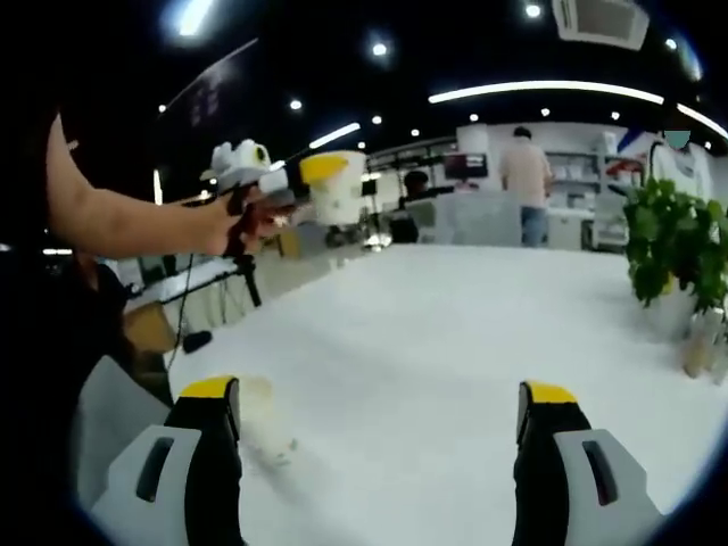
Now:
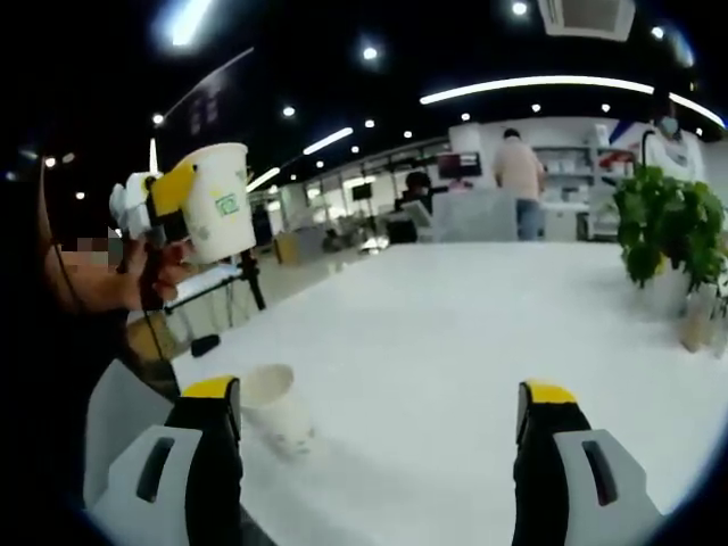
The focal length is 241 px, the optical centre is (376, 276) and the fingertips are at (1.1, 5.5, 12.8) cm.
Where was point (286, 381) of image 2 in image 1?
[265, 395]
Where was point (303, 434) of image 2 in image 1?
[284, 446]
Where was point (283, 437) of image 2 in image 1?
[262, 450]
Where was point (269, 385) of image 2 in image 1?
[250, 395]
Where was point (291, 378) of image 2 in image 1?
[270, 392]
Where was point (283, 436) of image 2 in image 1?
[262, 448]
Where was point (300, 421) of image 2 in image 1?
[279, 435]
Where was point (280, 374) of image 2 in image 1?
[260, 387]
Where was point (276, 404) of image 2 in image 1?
[256, 417]
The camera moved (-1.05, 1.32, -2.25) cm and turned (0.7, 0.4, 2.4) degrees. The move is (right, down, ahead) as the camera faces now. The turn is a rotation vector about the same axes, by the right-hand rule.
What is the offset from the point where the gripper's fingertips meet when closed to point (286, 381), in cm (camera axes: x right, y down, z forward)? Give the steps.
Match in image 1: (265, 395)
Lens distortion: too large to triangulate
Depth ≈ 22.8 cm
Right of the camera ≈ -9.7 cm
Down from the camera ≈ 11.3 cm
From the fingertips = (right, down, depth) − fingertips = (-9.7, 11.3, 22.8) − (1.1, 5.5, 12.8) = (-10.8, 5.8, 10.0) cm
Is that point where the fingertips would close? no
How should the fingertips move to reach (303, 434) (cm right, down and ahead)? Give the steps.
Match in image 1: (284, 446)
Lens distortion: too large to triangulate
Depth ≈ 20.7 cm
Right of the camera ≈ -7.6 cm
Down from the camera ≈ 16.7 cm
From the fingertips = (right, down, depth) − fingertips = (-7.6, 16.7, 20.7) − (1.1, 5.5, 12.8) = (-8.7, 11.2, 7.9) cm
Is that point where the fingertips would close? no
